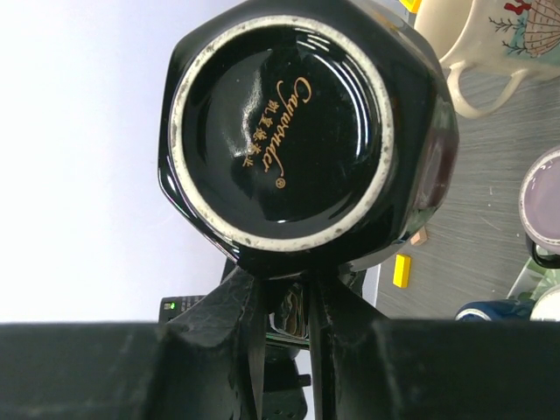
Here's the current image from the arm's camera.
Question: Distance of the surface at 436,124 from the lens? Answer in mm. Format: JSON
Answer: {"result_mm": 87}

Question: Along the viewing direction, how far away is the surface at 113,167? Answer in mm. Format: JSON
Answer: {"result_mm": 658}

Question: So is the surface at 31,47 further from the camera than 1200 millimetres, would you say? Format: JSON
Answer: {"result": false}

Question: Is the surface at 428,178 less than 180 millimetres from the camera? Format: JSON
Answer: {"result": true}

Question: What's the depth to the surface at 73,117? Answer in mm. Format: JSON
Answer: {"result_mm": 636}

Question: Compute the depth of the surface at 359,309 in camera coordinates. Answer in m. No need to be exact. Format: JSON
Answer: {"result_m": 0.09}

